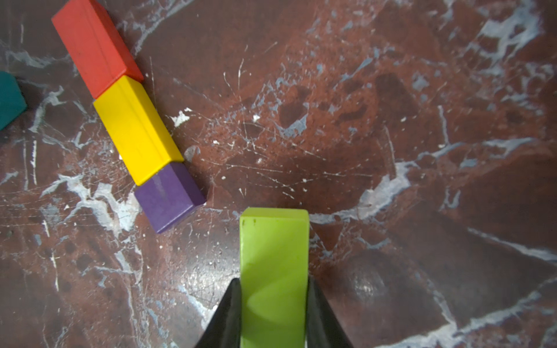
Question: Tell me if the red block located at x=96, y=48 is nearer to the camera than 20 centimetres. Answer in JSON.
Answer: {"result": true}

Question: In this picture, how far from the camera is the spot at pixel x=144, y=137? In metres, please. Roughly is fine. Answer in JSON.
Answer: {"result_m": 0.12}

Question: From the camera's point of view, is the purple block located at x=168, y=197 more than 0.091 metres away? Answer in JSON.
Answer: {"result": true}

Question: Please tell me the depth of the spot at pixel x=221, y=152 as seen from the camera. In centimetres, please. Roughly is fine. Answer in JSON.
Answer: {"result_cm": 13}

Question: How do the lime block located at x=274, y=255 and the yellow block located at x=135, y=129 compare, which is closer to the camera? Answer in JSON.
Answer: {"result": "lime block"}

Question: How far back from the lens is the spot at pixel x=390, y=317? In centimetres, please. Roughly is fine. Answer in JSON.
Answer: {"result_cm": 11}

